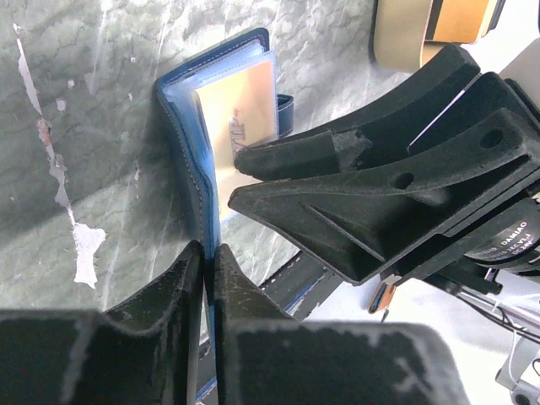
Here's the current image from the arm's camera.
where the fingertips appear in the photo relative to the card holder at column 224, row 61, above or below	below
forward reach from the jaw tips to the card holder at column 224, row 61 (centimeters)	9.3
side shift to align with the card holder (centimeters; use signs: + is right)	0.5
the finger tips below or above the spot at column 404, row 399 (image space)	above
